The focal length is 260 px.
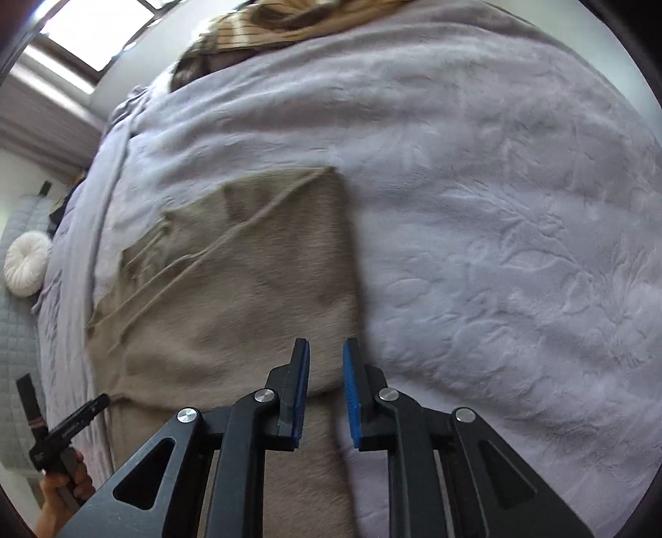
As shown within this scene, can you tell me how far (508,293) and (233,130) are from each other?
0.983 ft

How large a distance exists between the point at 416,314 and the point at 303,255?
0.265 feet

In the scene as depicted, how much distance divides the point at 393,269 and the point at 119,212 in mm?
497

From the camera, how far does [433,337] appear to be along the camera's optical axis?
0.419 ft

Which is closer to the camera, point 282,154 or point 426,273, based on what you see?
point 426,273

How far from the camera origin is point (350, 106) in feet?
0.596

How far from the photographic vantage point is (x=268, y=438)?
65 millimetres

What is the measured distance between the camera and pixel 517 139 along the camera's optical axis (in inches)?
4.65

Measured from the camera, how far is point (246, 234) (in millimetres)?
186

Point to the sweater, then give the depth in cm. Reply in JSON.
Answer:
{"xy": [248, 289], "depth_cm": 17.2}

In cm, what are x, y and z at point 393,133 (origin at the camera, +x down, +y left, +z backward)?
(-11.5, -5.2, -16.8)

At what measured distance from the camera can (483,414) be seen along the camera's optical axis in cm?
10.3

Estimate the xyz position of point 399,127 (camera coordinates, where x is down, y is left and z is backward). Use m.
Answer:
(-0.121, -0.057, -0.166)

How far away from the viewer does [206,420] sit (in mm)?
68

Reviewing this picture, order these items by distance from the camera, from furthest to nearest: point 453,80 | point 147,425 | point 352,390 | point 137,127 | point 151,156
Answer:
point 137,127, point 151,156, point 147,425, point 453,80, point 352,390

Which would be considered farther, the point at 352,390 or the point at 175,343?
the point at 175,343

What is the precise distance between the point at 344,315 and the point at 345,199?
0.084 meters

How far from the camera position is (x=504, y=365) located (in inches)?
4.09
